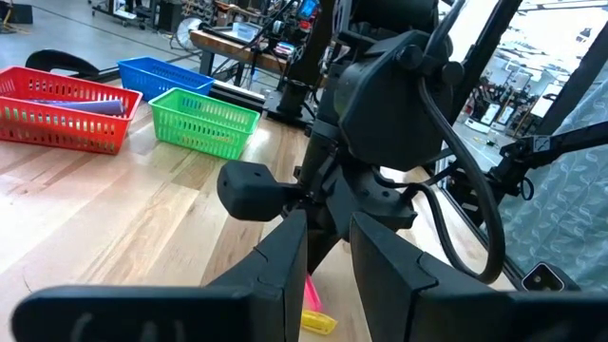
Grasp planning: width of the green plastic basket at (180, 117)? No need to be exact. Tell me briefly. Best guess: 139 mm.
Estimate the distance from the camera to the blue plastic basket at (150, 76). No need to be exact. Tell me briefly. 559 mm or so.
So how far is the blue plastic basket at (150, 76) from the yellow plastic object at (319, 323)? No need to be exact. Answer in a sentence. That's roughly 518 mm.
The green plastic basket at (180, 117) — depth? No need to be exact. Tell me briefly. 439 mm, roughly.
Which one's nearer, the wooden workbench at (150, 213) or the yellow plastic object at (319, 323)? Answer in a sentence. The yellow plastic object is closer to the camera.
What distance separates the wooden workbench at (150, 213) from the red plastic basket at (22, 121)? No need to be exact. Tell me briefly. Approximately 186 mm.
